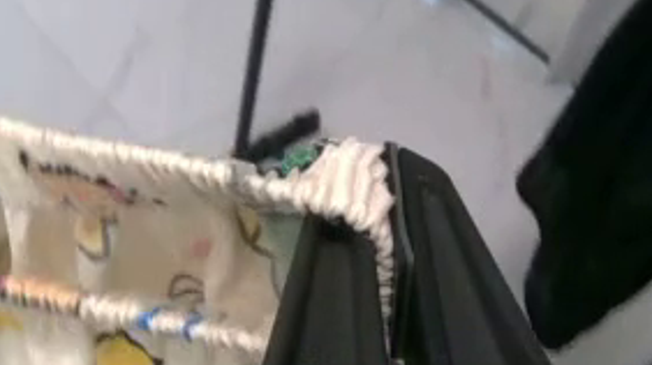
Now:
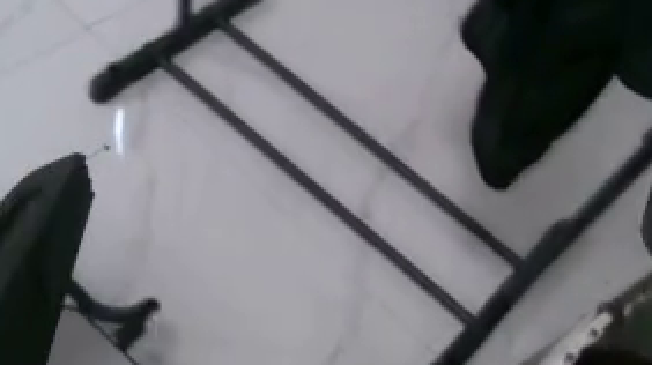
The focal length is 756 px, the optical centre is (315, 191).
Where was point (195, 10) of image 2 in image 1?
[252, 138]
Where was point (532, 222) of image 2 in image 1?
out of view
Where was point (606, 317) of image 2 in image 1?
out of view
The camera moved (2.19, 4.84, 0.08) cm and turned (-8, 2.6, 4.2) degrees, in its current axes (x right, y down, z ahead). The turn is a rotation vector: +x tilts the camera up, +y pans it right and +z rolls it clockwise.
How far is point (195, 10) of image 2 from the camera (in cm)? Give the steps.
Same point in image 1: (252, 138)
Lens distortion: small
With the camera's turn undone = (252, 138) rotated by (8, -2.6, -4.2) degrees = (208, 36)
Shift in y = 36 − 10 = 26 px
Pixels from centre = 36 − 191 = -155 px
Depth = (focal length × move down − pixels from centre × move ahead) ÷ shift = (756 × 4.84 − (-155) × 0.08) ÷ 26 = (3659.04 − (-12.4)) ÷ 26 = 3671.44 ÷ 26 = 141.2 cm
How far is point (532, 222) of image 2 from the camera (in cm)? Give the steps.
Same point in image 1: out of view, so can't triangulate
Depth ≈ 127.9 cm
